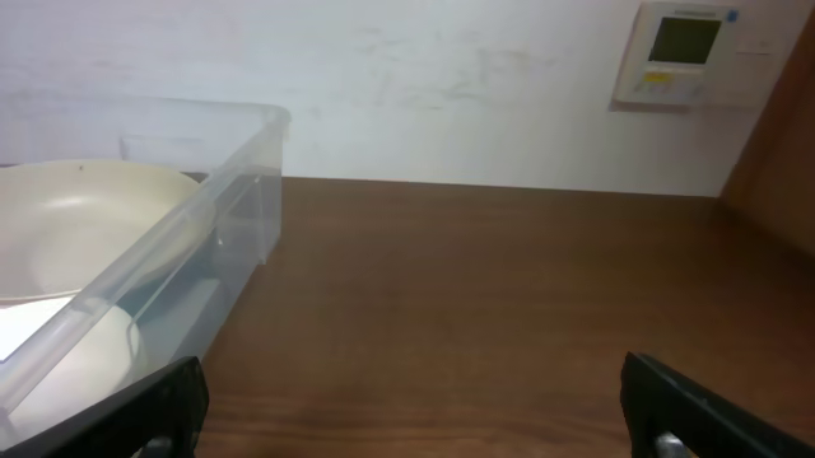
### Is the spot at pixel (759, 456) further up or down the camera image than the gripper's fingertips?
down

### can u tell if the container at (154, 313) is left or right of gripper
left

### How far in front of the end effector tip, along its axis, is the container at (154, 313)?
~11.5 centimetres

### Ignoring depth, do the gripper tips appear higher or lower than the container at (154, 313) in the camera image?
lower

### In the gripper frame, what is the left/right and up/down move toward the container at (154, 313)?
left: 14.0 centimetres, then down: 6.8 centimetres

